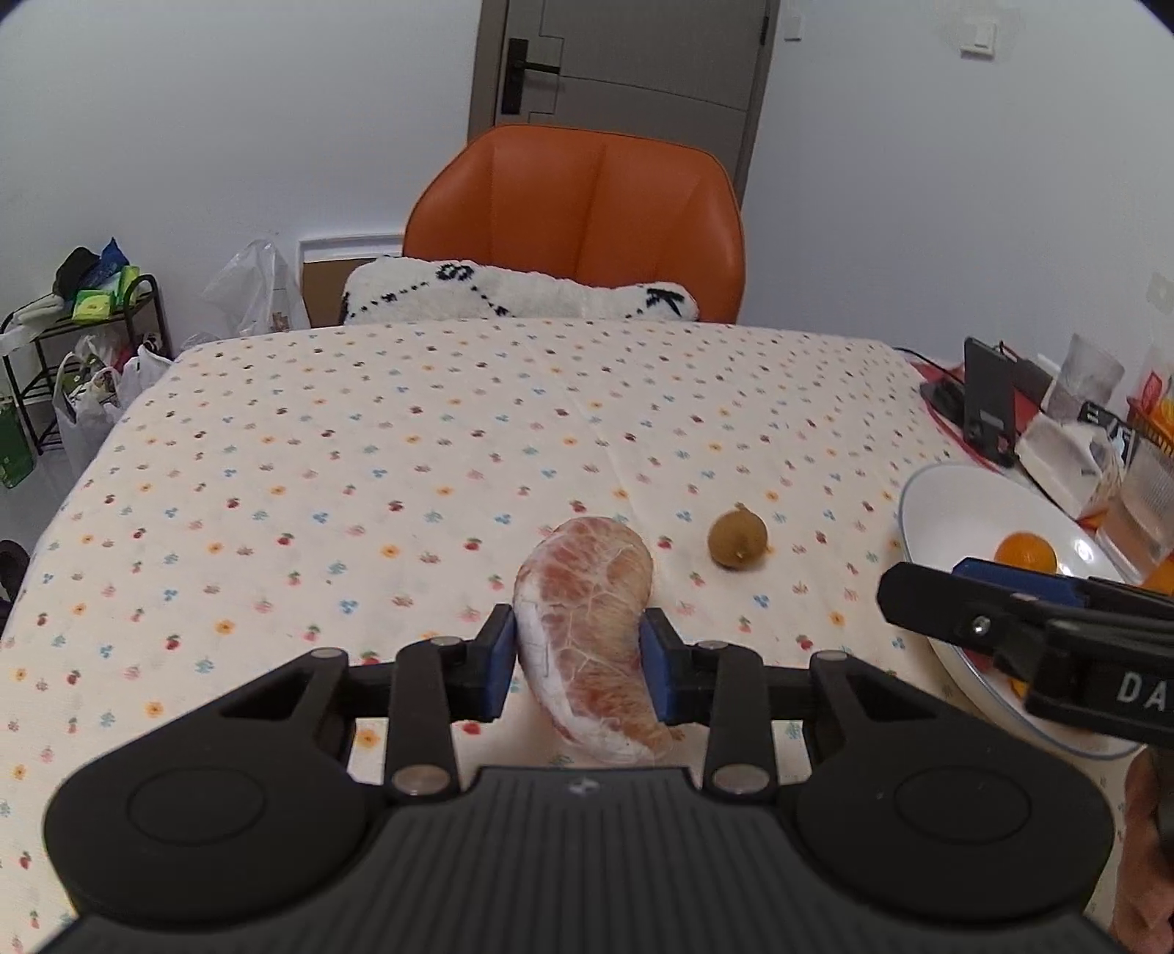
If I push the white plate near (x=955, y=511) from its right side, will it move away from the centre or toward the centre of the photo? Answer: toward the centre
Would turning the camera right swing it away from or toward the white plate near (x=955, y=511)? Answer: toward
